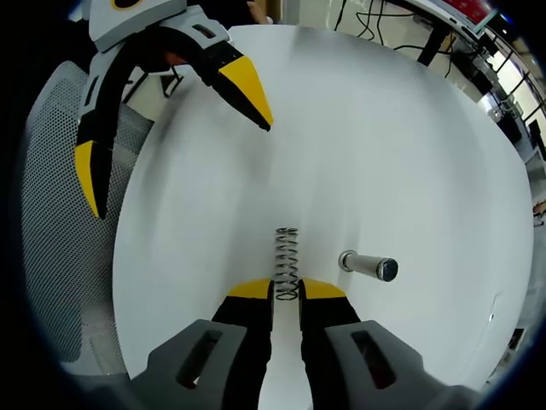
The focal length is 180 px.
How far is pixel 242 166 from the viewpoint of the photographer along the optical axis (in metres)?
0.143

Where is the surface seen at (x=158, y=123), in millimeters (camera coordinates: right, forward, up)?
(-141, 160, 91)

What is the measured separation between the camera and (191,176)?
5.58 inches

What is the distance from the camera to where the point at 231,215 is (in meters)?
0.133

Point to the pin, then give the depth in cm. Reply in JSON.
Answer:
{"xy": [368, 266], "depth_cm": 8.3}

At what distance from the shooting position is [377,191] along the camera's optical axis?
0.444 ft

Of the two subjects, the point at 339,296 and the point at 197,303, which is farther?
the point at 197,303

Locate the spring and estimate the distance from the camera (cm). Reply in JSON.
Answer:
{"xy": [287, 253], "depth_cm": 12.5}

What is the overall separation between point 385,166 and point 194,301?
7.78 inches

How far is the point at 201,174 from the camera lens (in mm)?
142

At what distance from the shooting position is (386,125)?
0.501 feet

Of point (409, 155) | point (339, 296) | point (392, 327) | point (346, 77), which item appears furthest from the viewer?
point (346, 77)

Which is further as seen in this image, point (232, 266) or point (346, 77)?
point (346, 77)

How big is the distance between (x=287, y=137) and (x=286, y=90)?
6.5cm

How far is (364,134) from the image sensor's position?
0.490 feet

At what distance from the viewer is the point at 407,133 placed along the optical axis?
151 mm

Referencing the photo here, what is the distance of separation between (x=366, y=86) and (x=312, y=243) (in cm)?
19.2

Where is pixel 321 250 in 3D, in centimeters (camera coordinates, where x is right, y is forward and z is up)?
(3.0, 12.5, -3.5)

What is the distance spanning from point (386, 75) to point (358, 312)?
0.290m
